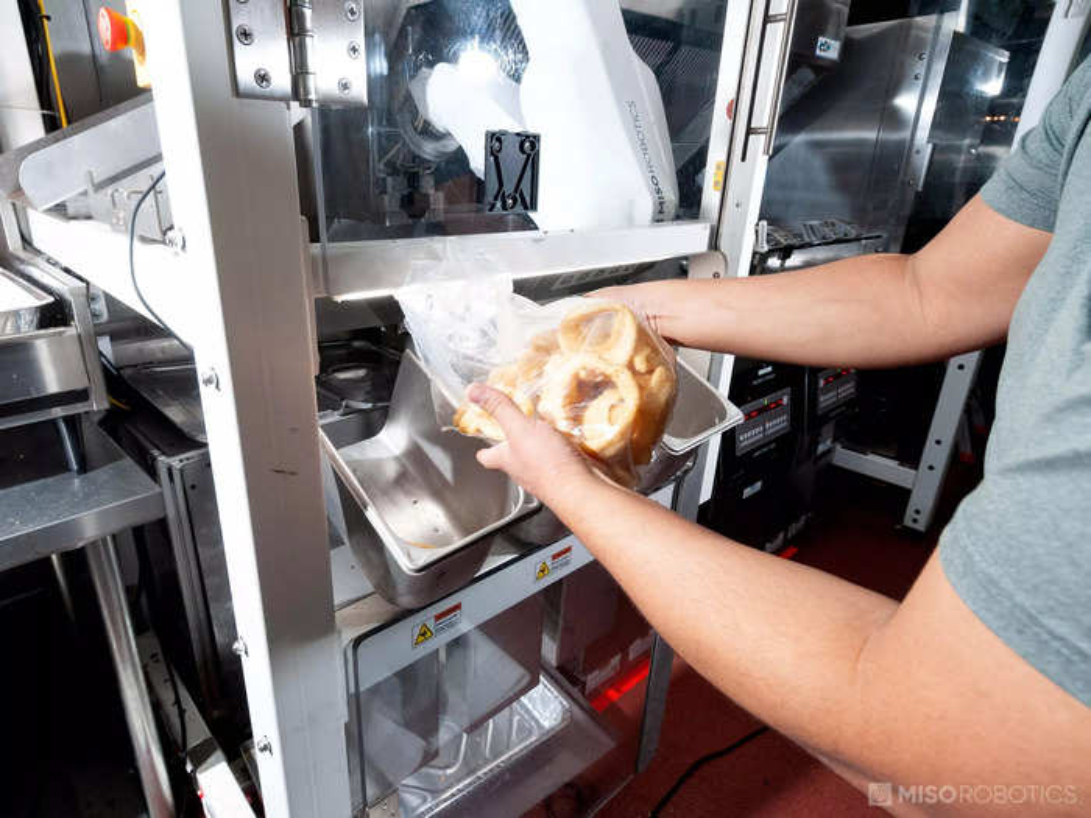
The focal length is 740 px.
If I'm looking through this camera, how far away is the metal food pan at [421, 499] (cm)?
87.1 centimetres

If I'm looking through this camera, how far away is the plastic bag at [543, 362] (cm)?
71.5 centimetres

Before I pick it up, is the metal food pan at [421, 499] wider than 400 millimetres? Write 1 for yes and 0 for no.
0

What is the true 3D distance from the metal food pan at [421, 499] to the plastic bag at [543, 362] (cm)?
26.2 centimetres

